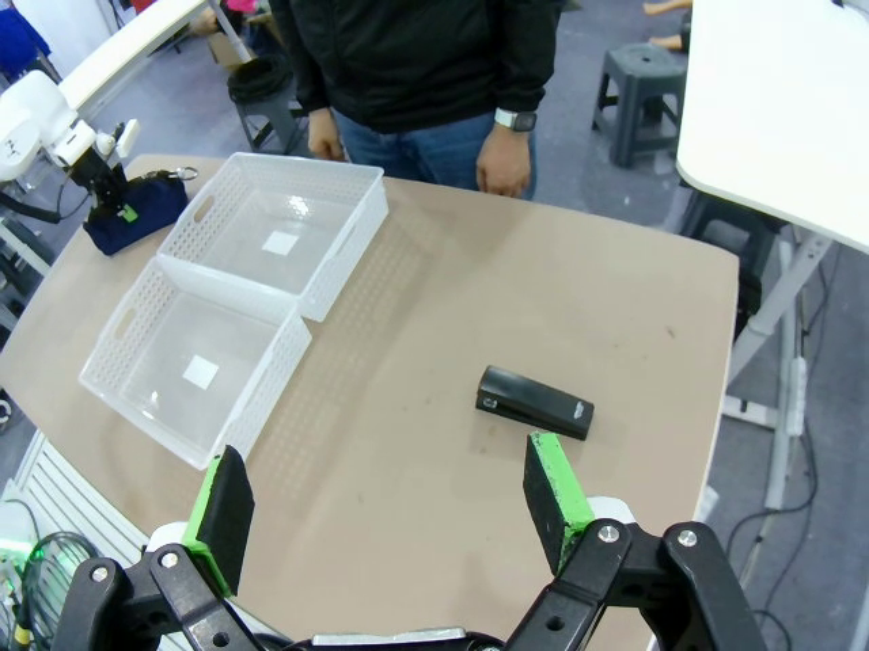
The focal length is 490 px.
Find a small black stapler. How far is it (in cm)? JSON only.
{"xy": [508, 393], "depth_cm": 45.7}
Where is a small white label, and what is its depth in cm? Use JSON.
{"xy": [200, 372], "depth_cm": 59.9}
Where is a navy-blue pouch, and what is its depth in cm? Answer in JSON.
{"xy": [158, 197], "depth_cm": 74.6}
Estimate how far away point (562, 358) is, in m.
0.517
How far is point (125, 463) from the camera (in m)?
0.559
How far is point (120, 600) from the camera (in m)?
0.082
